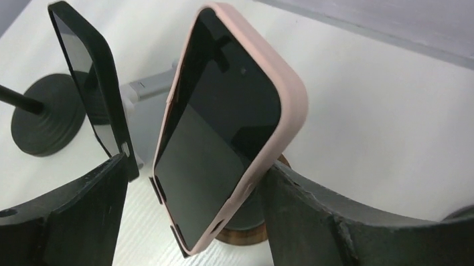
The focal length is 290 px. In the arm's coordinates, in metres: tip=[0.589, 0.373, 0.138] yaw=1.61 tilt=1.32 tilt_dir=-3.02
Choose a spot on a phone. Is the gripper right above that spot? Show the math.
Phone: pixel (234, 118)
Going straight down, the gripper lands at: (198, 165)
Error right in the picture ≈ 0.027 m
Error up in the picture ≈ 0.008 m
Picture right, in the arm's axes = (cos(yaw), sin(yaw)) = (cos(1.61), sin(1.61)) = (-0.039, 0.999)
Picture up, in the arm's axes = (-sin(yaw), cos(yaw)) = (-0.999, -0.039)
Move = error right · picture right + error up · picture up = 0.027 · (-0.039, 0.999) + 0.008 · (-0.999, -0.039) = (-0.009, 0.027) m
Goal = tip + move = (0.589, 0.373) + (-0.009, 0.027) = (0.580, 0.400) m
Length of the move = √((-0.009)² + 0.027²) = 0.028 m
Lined up (within 0.02 m)? 0.028 ≥ 0.02, so no
